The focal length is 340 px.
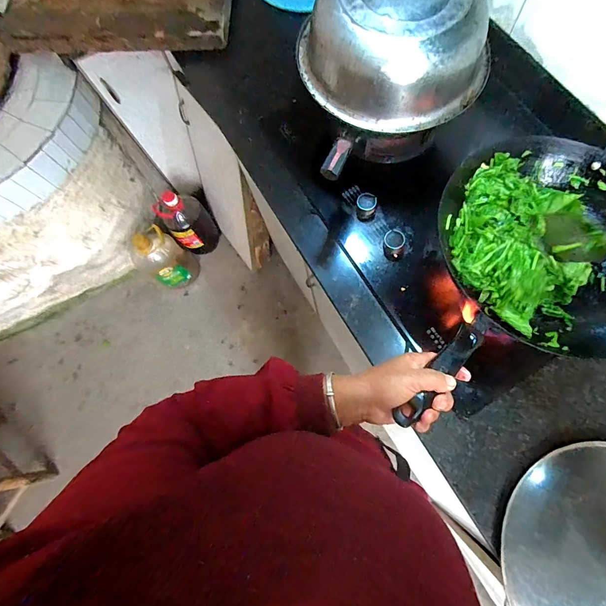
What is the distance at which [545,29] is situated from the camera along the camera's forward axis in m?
0.586

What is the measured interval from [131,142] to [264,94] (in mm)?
643

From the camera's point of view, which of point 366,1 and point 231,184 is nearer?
point 366,1

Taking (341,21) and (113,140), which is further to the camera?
(113,140)

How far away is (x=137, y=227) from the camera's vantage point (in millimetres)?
1332

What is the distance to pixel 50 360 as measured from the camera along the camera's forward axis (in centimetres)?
137.7

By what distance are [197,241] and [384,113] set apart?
108.1 cm

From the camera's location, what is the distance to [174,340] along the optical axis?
1496 millimetres

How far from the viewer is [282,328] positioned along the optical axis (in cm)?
144.3

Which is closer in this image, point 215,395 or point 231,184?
point 215,395

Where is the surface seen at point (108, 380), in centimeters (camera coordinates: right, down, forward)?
(-79.3, 31.6, 146.6)

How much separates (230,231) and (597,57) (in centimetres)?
129.9

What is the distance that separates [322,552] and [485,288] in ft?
1.310

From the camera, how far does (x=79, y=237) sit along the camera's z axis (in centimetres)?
115.7

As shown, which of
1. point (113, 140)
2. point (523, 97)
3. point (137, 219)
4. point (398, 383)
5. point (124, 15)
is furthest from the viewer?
point (137, 219)

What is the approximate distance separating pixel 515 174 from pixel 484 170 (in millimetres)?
67

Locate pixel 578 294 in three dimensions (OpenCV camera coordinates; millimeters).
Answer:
(448, -15, 523)

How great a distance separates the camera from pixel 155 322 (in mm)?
1484

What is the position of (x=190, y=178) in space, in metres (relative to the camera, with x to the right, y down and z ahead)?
(-0.445, -0.500, 1.380)

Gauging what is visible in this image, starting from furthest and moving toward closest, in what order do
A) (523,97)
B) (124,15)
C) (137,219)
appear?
(137,219)
(124,15)
(523,97)

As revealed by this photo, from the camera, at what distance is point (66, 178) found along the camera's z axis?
0.965 m

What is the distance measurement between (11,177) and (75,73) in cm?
30.6

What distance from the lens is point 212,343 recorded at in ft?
4.816
